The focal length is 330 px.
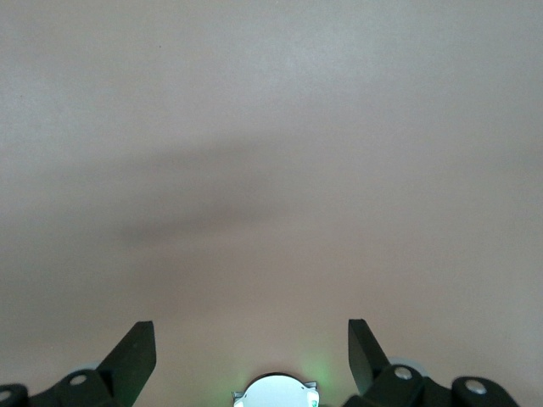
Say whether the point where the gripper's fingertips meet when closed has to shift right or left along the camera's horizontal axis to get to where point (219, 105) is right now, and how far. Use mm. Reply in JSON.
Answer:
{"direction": "left", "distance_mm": 79}

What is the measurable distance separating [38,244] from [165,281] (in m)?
0.241

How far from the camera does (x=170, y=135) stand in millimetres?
553

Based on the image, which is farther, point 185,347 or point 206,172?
point 185,347

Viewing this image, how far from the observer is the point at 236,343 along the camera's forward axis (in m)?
0.685

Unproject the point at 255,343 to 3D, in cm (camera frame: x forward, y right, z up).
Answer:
(68.7, -3.8, -29.2)

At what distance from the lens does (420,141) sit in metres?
0.567

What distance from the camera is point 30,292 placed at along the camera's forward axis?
2.078 ft

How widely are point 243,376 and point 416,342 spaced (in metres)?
0.380

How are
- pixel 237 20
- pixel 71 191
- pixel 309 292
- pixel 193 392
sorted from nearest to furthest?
pixel 237 20
pixel 71 191
pixel 309 292
pixel 193 392

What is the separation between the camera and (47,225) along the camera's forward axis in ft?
1.944

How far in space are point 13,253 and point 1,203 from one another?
0.098m

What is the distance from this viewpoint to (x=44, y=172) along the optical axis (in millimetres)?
561

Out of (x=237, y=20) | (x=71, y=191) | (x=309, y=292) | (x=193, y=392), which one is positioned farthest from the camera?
(x=193, y=392)

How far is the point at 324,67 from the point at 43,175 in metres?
0.510

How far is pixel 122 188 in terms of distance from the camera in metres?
0.577

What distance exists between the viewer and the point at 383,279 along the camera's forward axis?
0.650m

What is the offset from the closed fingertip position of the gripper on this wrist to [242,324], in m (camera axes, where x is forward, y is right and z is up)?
(0.508, -0.054, -0.185)

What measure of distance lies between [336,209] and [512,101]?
13.63 inches

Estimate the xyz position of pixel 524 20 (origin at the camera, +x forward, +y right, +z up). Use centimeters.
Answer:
(51.2, 39.4, 28.9)

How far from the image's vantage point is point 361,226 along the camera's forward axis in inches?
24.18

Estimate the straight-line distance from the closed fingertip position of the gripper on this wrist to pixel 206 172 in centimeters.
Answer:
44.1

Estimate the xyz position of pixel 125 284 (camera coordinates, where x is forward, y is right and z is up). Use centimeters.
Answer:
(63.6, -28.8, -15.5)

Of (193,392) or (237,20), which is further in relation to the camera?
(193,392)

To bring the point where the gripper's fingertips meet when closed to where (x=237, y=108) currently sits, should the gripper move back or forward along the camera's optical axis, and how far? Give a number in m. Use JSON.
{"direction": "forward", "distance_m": 0.380}

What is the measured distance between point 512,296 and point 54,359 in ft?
3.152
